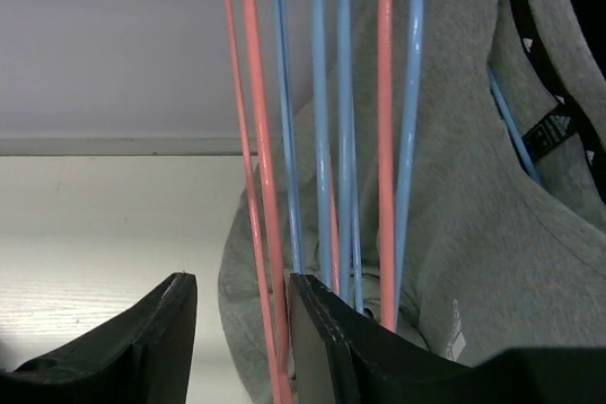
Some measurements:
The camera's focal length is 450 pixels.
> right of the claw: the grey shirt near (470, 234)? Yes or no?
yes
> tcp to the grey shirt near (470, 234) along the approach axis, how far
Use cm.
about 9.6 cm
